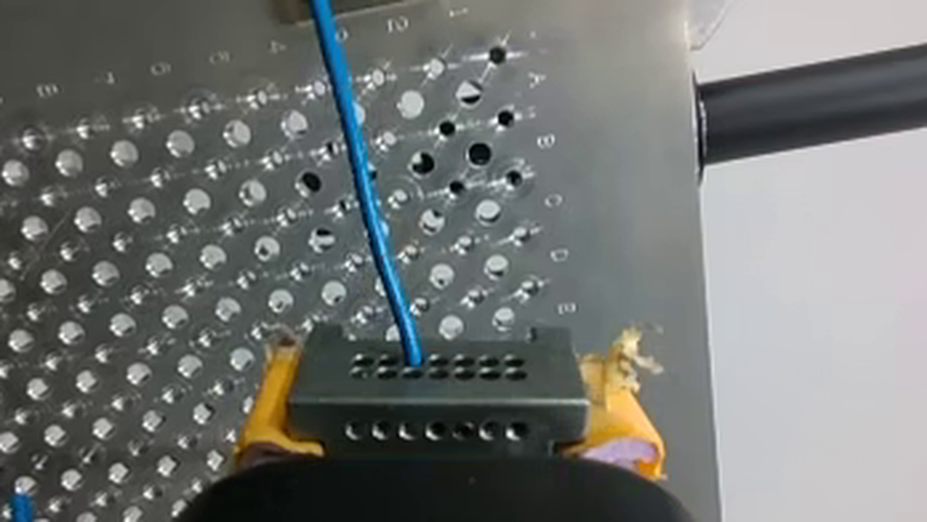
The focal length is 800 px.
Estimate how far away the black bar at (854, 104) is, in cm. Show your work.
Physical size: about 2.9 cm
Opposite edges: (846, 58), (860, 137)
Apparent size = sqrt((860 - 846)^2 + (137 - 58)^2) = 80 px
Distance = focal length * physical size / apparent size = 800 * 2.9 / 80 = 29.0 cm
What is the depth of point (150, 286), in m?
0.295
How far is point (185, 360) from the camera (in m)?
0.306
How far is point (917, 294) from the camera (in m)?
0.329
